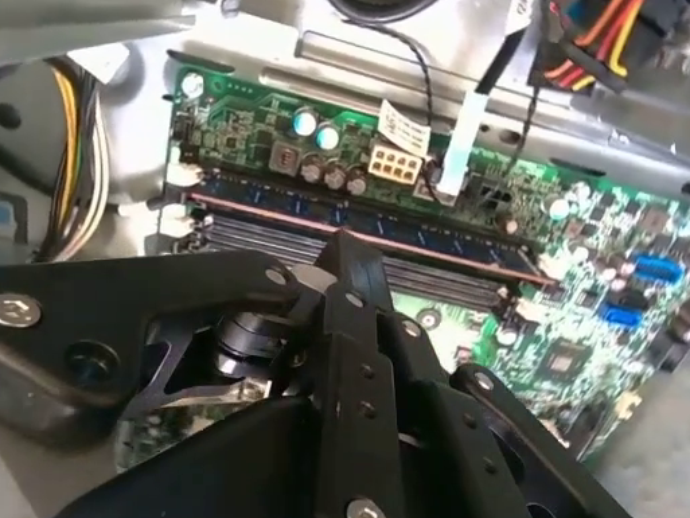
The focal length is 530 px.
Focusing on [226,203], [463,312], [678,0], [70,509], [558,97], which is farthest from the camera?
[463,312]

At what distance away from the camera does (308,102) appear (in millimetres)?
200

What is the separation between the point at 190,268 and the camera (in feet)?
0.320

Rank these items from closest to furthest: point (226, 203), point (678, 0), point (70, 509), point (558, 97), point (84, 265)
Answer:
point (70, 509)
point (84, 265)
point (678, 0)
point (226, 203)
point (558, 97)

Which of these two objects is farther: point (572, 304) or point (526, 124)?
point (572, 304)

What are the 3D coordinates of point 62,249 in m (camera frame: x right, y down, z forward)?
(-0.114, -0.004, 0.211)

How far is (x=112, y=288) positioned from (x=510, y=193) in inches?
6.84

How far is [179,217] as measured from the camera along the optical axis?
0.667ft

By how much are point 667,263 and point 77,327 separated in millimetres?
238

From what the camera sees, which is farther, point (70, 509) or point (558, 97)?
point (558, 97)

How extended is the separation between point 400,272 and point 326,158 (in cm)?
5.8

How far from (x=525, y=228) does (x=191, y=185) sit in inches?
5.37

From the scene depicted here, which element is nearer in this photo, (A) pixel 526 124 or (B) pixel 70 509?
(B) pixel 70 509

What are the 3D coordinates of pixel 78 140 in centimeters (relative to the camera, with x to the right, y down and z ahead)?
(-10.3, -4.6, 20.3)

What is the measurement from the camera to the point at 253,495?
66 millimetres

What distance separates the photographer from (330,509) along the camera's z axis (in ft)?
0.197

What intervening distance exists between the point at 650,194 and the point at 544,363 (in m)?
0.090

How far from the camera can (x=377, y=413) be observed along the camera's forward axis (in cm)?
8.1

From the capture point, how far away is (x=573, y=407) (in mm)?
270

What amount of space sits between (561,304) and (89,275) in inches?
8.41

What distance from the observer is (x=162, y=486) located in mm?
62

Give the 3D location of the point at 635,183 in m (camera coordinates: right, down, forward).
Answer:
(0.123, -0.032, 0.228)

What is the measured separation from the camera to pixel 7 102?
205 mm
